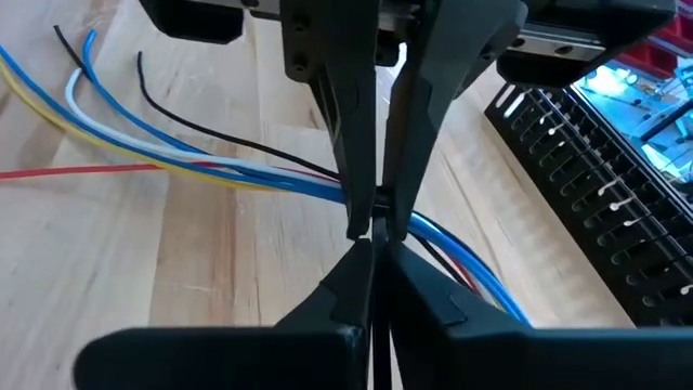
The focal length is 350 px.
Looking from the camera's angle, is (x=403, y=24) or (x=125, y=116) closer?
(x=403, y=24)

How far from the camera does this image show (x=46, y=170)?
142 millimetres

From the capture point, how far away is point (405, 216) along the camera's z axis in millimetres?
115

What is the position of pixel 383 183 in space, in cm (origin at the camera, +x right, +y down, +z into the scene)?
(1.2, -0.4, 12.0)

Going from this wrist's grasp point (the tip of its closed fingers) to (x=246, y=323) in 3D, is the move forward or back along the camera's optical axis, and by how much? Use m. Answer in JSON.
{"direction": "forward", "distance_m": 0.025}

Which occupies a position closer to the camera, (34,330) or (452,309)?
(452,309)

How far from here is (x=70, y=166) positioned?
147 millimetres

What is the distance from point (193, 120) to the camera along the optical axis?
188 millimetres

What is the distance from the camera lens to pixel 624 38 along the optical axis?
0.429 feet

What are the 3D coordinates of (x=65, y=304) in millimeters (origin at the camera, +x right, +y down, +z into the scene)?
(-94, 37, 116)

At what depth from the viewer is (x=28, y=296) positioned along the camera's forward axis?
0.375 feet

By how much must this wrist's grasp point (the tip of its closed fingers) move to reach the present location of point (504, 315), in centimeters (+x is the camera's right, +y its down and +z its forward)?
(1.7, 0.3, -4.7)

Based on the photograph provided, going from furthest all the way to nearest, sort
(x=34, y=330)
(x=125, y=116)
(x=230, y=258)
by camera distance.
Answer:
(x=125, y=116) → (x=230, y=258) → (x=34, y=330)

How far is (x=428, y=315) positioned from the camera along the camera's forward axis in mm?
64

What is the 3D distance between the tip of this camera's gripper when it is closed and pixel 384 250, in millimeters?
13

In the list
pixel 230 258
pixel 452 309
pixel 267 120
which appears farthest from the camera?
pixel 267 120

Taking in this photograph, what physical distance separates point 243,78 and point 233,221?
111 mm

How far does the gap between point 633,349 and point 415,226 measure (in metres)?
0.098

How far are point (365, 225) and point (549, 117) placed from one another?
0.228m

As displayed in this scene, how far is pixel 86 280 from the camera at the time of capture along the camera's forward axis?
12.3 cm

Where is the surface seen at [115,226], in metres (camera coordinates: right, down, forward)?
(-0.092, 0.013, 0.138)

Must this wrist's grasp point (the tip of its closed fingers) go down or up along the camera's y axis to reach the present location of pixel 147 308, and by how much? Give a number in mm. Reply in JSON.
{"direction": "down", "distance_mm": 22}

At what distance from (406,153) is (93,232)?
0.399ft

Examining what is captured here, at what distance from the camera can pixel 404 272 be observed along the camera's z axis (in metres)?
0.080

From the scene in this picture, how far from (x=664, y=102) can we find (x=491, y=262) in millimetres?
4291

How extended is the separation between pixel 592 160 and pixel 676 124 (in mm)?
3896
